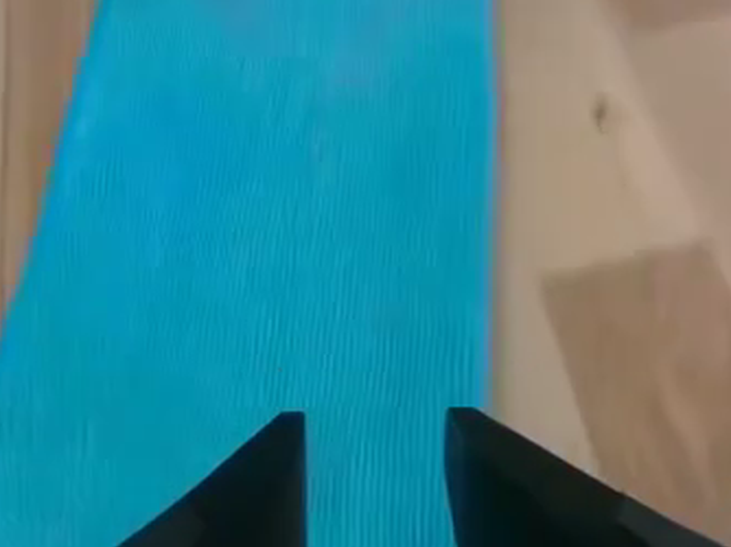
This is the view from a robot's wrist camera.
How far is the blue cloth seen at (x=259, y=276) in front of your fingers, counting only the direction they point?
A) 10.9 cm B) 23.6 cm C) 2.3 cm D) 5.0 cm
A
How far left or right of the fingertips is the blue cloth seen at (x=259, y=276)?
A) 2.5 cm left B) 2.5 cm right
A
